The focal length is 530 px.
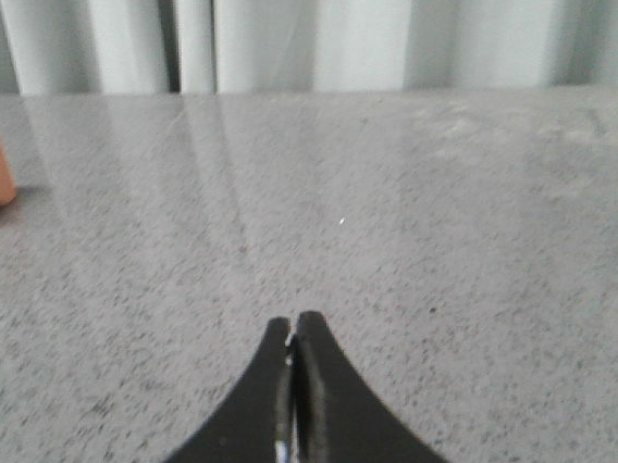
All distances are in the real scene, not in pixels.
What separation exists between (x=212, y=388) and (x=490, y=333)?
0.447 ft

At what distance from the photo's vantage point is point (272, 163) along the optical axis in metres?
0.466

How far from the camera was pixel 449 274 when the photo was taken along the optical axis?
314mm

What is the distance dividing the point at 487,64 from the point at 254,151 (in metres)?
0.337

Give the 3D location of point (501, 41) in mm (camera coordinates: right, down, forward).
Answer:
(227, -225, 636)

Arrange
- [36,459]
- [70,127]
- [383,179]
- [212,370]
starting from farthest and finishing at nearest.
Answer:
[70,127] > [383,179] > [212,370] > [36,459]

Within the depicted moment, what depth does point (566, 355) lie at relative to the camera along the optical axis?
0.255 meters

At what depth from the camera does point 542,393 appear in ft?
0.776

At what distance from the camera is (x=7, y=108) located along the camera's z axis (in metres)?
0.628

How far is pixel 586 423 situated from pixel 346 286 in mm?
131

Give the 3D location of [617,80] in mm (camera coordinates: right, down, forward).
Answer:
(368, -180, 650)

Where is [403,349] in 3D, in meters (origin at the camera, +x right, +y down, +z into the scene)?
(0.045, 0.056, 0.262)

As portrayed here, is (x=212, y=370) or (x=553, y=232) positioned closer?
(x=212, y=370)

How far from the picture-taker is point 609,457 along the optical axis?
0.210 m

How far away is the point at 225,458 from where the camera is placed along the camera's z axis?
2.61 inches

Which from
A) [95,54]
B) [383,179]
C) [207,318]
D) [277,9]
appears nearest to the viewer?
[207,318]

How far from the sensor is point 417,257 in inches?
13.02

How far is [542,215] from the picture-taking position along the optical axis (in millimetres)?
372

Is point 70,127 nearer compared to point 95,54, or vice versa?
point 70,127

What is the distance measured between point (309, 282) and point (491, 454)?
133 mm

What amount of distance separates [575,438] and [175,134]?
0.439 meters

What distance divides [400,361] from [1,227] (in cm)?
29.5

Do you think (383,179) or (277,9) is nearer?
(383,179)
